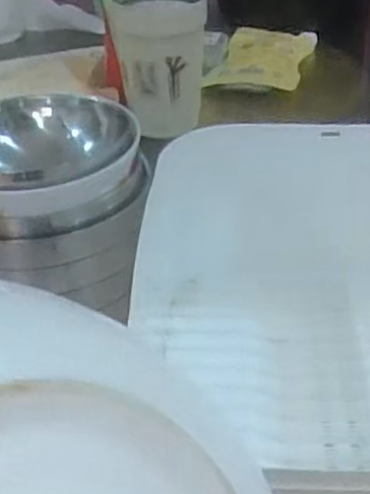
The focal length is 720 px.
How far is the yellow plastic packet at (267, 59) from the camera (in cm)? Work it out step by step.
Endpoints: (203, 87), (316, 35)
True size ≈ 15.6 cm
Size in the image = sqrt((316 - 203)^2 + (87 - 35)^2) = 124 px
Distance from the camera = focal length * true size / size in the image = 720 * 15.6 / 124 = 90.6 cm
